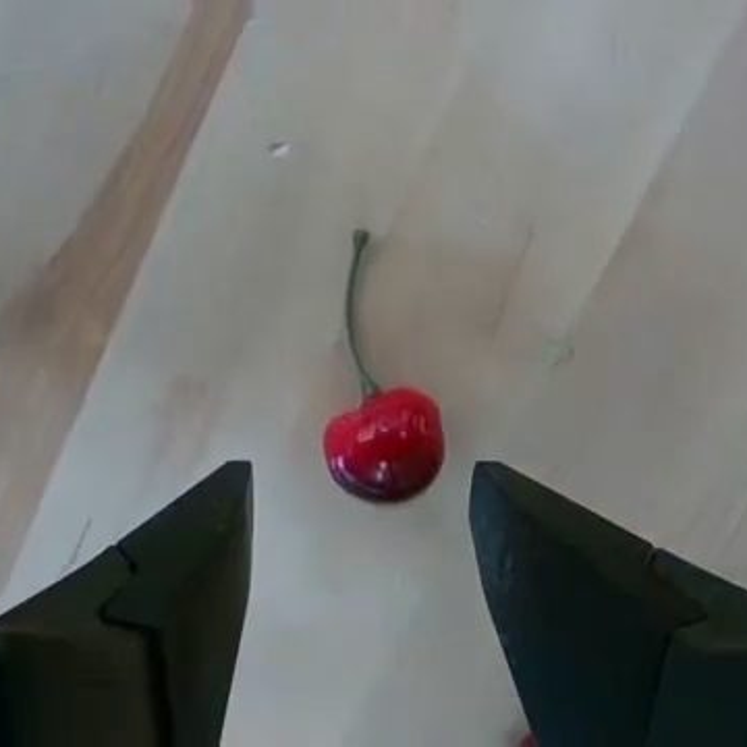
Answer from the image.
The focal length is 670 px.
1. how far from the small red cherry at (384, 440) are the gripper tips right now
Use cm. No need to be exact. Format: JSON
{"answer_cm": 3}
